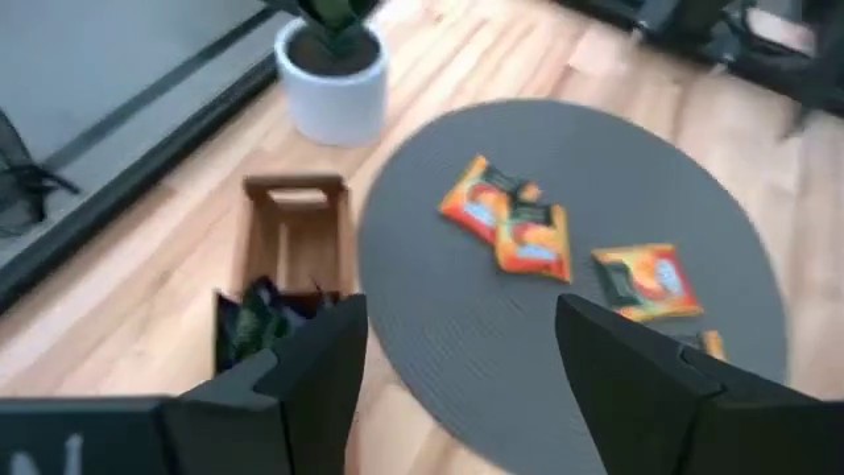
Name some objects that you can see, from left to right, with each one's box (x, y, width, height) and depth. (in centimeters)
- brown wooden box: [232, 174, 123, 133], 34.1 cm
- white plant pot: [274, 18, 114, 128], 36.6 cm
- round gray placemat: [359, 100, 427, 375], 32.2 cm
- orange snack packet: [439, 156, 102, 88], 38.5 cm
- orange snack packet: [496, 202, 76, 80], 36.7 cm
- orange snack packet: [593, 244, 110, 77], 36.0 cm

